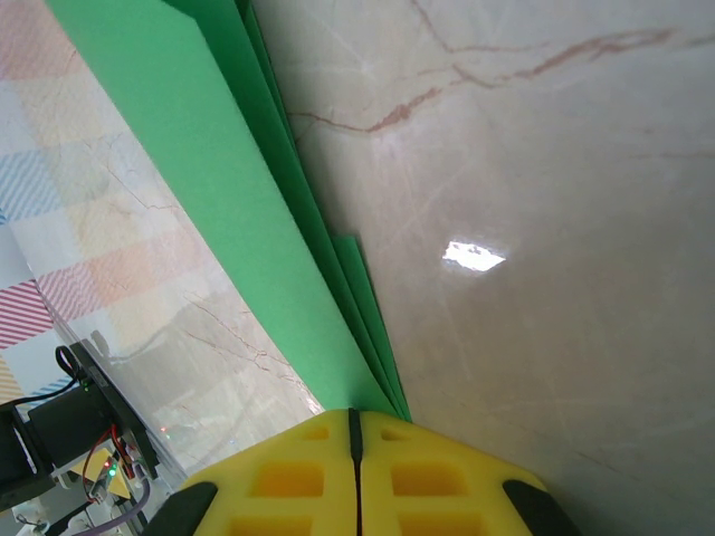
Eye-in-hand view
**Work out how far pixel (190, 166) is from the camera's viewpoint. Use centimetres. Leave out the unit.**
10

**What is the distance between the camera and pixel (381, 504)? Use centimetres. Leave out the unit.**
6

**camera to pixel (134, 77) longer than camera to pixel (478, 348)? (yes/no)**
yes

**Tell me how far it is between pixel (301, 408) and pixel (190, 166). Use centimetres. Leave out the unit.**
7

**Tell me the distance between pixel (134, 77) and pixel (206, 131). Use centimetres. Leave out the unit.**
3

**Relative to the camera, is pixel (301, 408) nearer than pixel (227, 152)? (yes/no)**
no

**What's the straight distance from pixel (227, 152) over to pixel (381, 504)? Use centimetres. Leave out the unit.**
7

